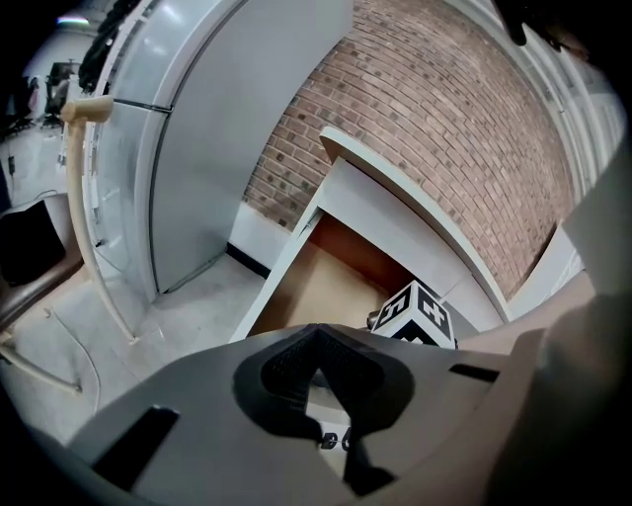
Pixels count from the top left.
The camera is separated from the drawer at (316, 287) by 32 cm.
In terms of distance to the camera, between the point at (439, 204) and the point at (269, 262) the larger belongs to the point at (269, 262).
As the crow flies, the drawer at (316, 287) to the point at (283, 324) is 11 cm.
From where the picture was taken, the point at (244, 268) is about 89 cm away.
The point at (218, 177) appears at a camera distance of 46 cm.
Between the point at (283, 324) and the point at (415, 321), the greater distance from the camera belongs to the point at (283, 324).
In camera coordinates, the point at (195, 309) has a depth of 54 cm.
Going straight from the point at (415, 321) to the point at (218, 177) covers 67 cm.
